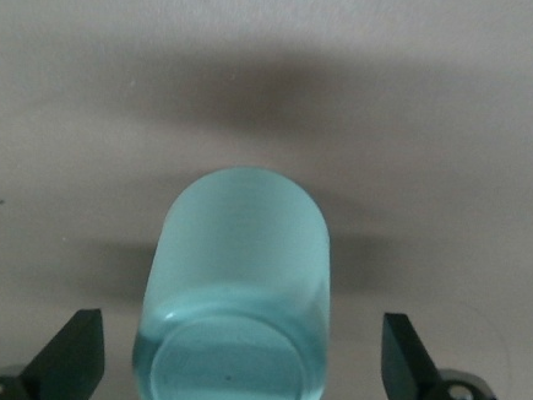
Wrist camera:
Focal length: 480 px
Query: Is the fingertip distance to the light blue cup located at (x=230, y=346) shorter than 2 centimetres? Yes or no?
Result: no
